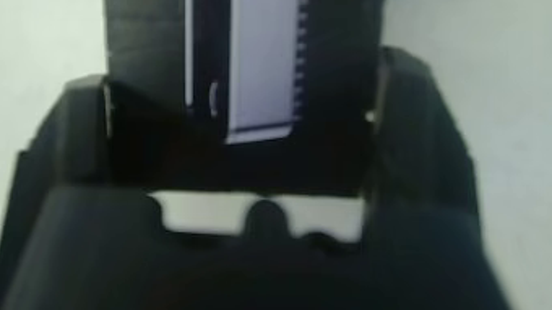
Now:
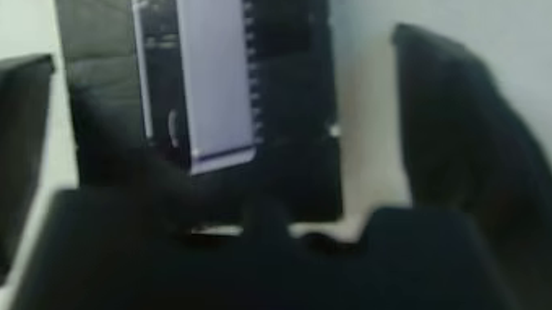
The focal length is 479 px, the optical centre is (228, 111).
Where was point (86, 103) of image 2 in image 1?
moved
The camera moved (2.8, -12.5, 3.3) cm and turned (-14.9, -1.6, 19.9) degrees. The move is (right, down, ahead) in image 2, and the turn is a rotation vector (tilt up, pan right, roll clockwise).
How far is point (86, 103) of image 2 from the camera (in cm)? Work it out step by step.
Match in image 1: it moved, so can't triangulate
Depth by eye ≈ 9.5 cm
